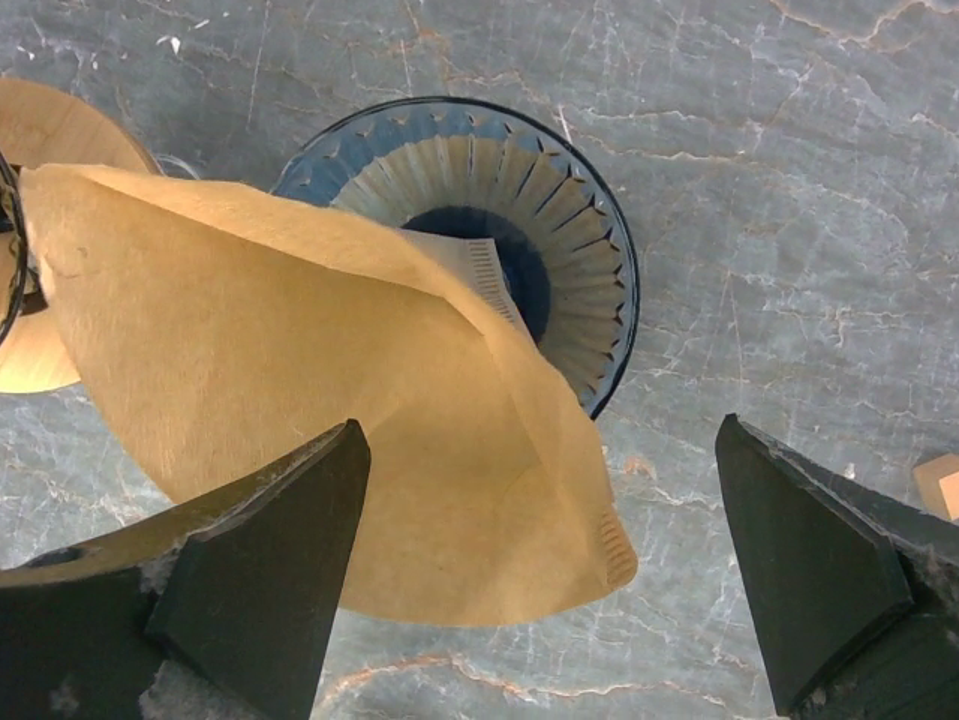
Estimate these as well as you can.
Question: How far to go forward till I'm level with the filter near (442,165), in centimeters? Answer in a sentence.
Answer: The along-axis distance from the fingertips to the filter near (442,165) works out to 6.6cm.

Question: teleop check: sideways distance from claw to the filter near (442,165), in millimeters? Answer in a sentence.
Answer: Lining my fingers up with the filter near (442,165) takes a sideways move of 26mm left.

